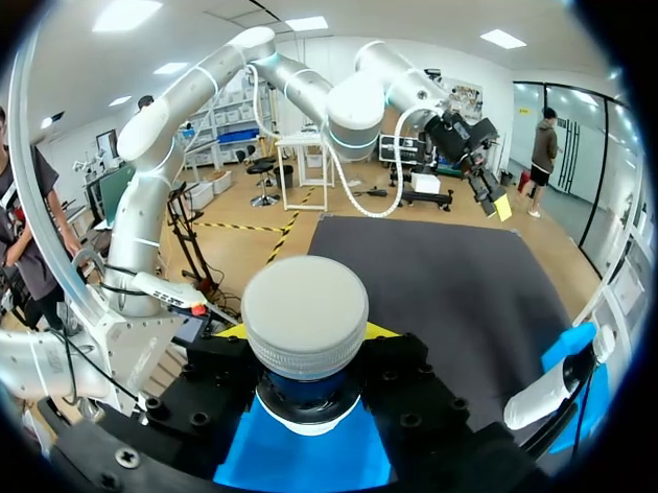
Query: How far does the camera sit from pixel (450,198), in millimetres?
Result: approx. 2229 millimetres
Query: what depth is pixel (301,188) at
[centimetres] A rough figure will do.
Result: approx. 280 centimetres
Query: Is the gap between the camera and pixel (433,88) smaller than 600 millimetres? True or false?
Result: true
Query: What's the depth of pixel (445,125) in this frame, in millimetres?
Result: approx. 269 millimetres
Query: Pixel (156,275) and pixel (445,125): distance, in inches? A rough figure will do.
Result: approx. 24 inches
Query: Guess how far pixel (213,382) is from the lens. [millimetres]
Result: approx. 60 millimetres
